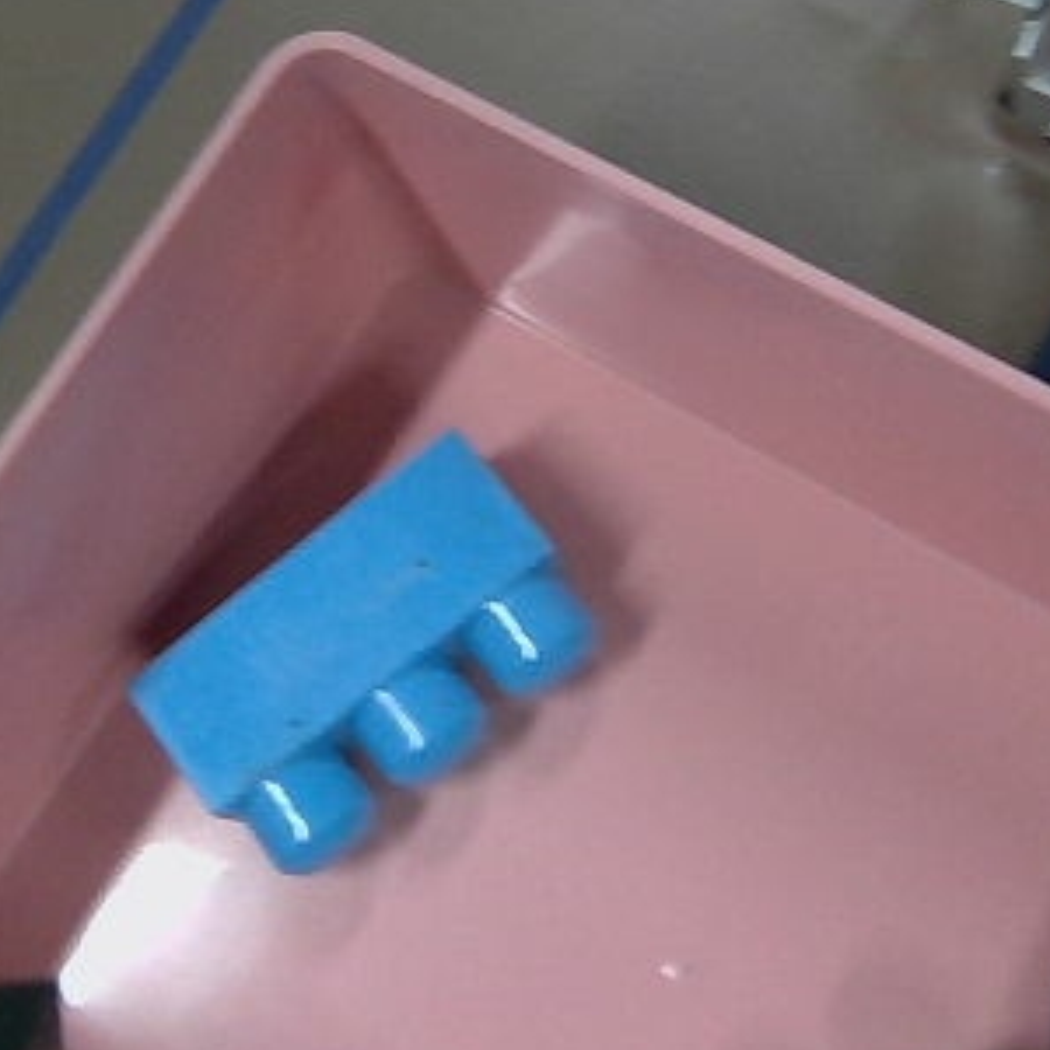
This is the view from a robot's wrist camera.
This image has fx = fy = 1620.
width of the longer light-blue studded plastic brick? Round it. 2 inches
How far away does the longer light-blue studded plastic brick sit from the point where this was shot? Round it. 14 inches
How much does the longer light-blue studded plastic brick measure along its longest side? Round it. 4 inches
